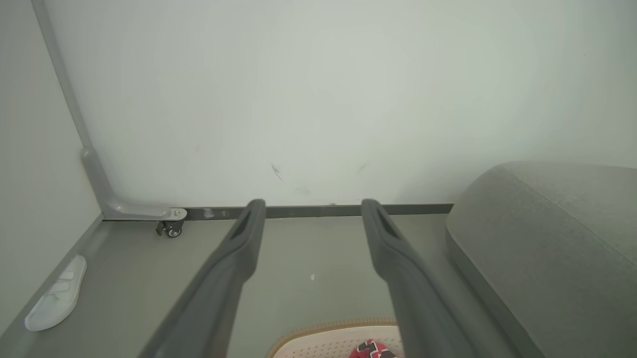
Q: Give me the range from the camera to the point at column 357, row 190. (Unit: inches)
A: 32
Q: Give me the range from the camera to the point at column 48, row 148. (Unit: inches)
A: 18
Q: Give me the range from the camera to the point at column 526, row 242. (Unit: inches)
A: 18
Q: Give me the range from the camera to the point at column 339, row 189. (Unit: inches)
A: 31
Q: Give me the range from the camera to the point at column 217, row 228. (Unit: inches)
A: 29
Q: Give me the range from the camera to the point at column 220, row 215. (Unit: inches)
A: 30
